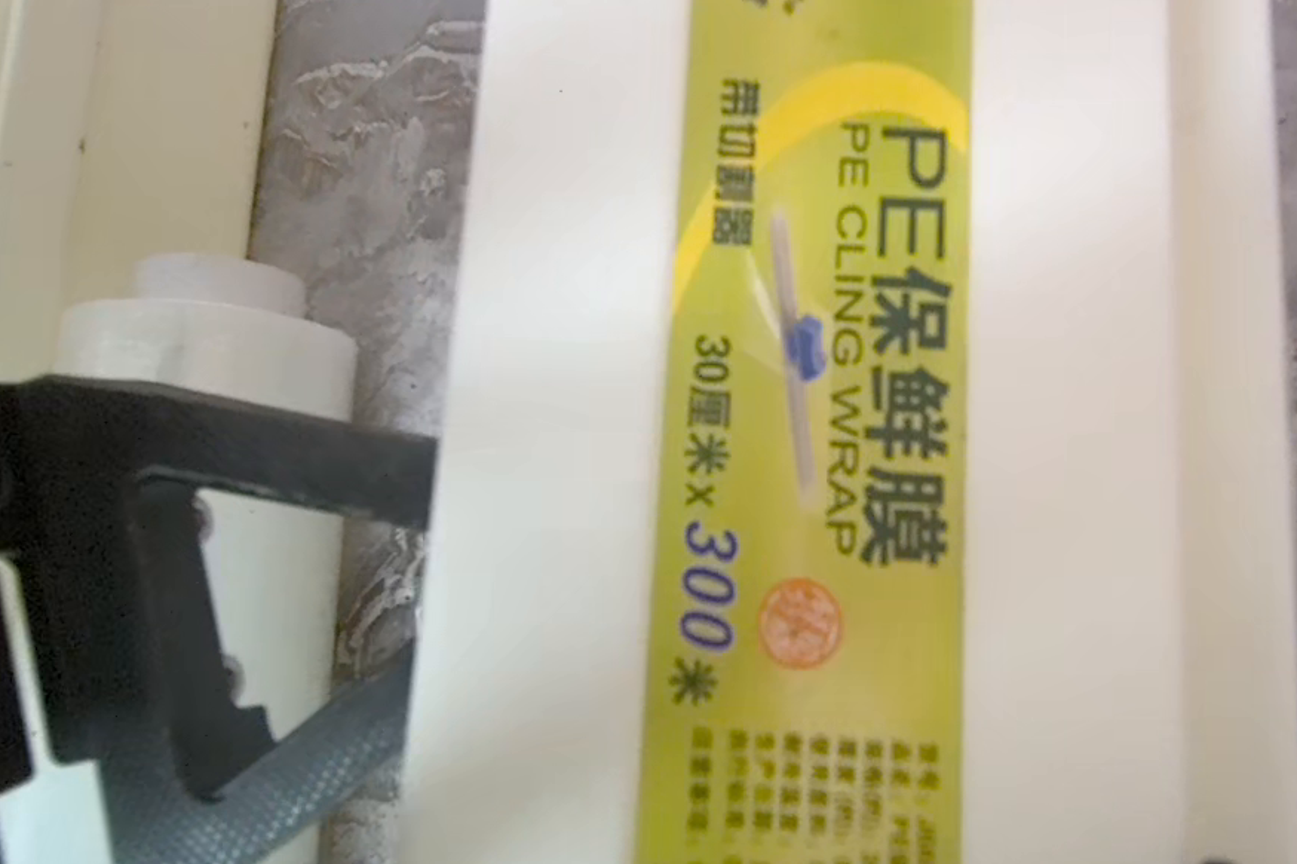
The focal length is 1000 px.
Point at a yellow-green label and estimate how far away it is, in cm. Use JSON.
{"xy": [802, 754], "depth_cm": 9.6}
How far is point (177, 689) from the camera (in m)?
0.124
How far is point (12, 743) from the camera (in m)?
0.122
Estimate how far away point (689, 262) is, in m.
0.106
